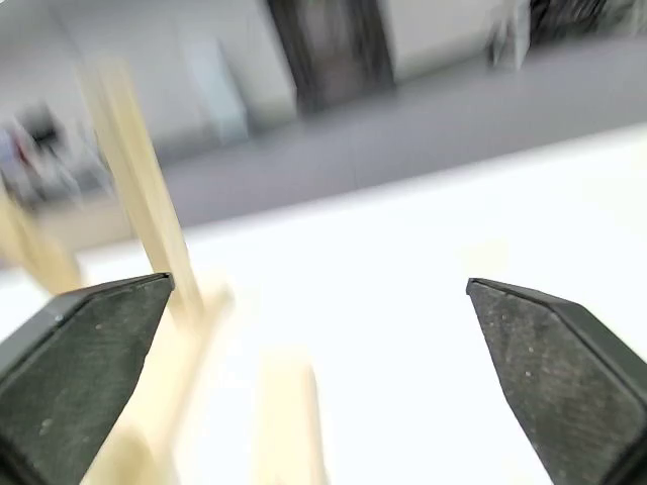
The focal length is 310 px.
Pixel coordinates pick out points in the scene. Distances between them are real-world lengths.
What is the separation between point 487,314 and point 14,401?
0.10m

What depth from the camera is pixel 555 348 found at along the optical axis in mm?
63

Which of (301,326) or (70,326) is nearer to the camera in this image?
(70,326)

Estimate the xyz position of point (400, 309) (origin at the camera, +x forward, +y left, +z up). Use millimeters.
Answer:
(220, -57, -35)

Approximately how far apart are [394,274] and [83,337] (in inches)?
8.44

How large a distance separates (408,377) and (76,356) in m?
0.16

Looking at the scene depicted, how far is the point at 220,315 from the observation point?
0.26 m

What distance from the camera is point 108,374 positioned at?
0.229ft

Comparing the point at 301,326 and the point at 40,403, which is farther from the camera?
the point at 301,326

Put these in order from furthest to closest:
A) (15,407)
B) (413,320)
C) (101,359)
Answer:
(413,320)
(101,359)
(15,407)

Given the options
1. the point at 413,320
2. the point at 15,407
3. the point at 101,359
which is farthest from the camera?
the point at 413,320

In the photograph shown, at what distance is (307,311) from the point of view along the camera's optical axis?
0.24 metres

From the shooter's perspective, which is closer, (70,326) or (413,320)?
(70,326)

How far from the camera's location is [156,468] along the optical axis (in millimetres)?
186

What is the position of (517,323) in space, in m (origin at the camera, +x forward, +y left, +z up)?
(0.074, -0.047, -0.015)

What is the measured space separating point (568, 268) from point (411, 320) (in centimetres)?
11.3

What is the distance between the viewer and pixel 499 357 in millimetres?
80

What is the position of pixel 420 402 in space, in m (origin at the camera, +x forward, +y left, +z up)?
(0.168, -0.054, -0.077)

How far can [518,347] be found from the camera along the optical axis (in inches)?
2.90

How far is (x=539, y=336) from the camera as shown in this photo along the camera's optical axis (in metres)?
0.07

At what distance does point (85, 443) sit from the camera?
0.205 feet

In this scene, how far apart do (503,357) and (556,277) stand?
171mm
